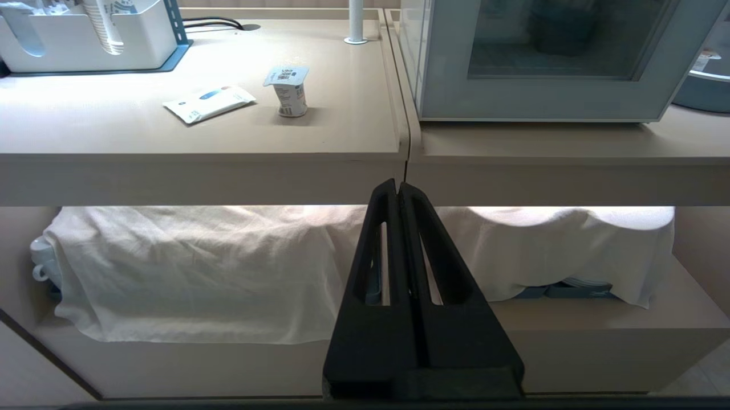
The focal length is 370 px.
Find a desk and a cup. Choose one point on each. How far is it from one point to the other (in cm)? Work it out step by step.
Desk: pixel (199, 142), depth ≈ 53.1 cm
Cup: pixel (288, 90), depth ≈ 55.9 cm
Offset in the image plane ≈ 14.8 cm
Depth offset = 55.9 − 53.1 = 2.8 cm
Straight-line distance = √(offset in the image plane² + depth offset²) = √(14.8² + 2.8²) = 15.1 cm
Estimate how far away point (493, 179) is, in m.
0.549
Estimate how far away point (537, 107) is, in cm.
56.2
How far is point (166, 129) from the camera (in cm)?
55.9
